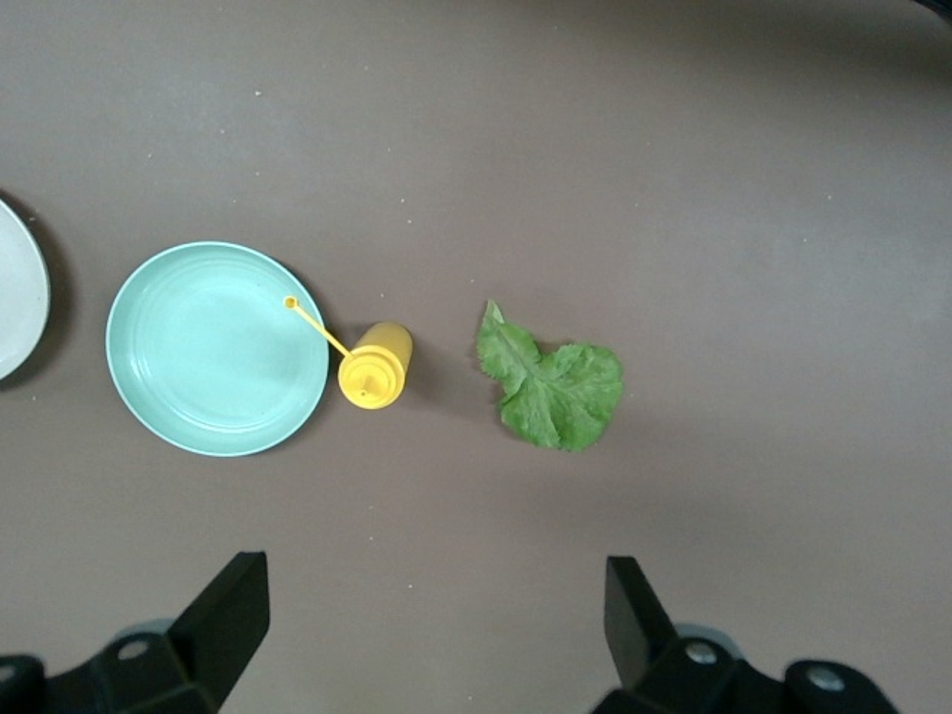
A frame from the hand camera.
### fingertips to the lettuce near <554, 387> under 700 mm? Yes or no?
Yes

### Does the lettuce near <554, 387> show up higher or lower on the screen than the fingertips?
Higher

